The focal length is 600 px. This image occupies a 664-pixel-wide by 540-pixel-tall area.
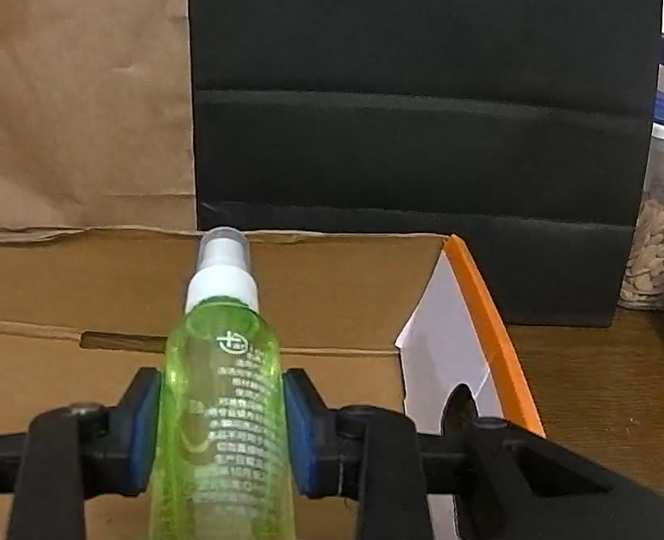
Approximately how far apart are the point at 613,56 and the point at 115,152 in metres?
0.31

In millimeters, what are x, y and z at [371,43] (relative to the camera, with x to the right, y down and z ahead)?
(23, -116, 296)

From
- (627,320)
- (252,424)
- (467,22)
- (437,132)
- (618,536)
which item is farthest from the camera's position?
(627,320)

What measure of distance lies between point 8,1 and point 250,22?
195 millimetres

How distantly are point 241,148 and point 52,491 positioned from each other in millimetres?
276

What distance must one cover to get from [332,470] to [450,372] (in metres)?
0.16

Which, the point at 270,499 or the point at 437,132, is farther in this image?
the point at 437,132

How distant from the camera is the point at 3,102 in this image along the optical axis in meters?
0.37

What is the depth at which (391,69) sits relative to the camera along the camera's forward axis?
0.30 metres

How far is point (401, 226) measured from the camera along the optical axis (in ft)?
1.12

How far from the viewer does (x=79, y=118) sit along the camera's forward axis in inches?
14.27

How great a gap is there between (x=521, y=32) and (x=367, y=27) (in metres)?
0.08

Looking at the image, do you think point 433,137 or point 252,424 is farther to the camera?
point 433,137

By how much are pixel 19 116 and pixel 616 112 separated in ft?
1.26

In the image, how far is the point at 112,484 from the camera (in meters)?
0.09

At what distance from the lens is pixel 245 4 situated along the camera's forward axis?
0.951 feet

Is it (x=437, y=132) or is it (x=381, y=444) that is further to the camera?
(x=437, y=132)

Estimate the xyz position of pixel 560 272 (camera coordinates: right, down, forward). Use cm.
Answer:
(13.8, 0.2, 34.3)

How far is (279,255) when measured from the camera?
0.968ft

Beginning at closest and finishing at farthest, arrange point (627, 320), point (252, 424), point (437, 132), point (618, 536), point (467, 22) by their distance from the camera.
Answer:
point (618, 536) → point (252, 424) → point (467, 22) → point (437, 132) → point (627, 320)

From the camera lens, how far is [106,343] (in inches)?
12.49

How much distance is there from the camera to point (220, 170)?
0.33m

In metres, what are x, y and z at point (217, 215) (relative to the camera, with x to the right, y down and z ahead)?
(-0.066, -0.032, 0.344)
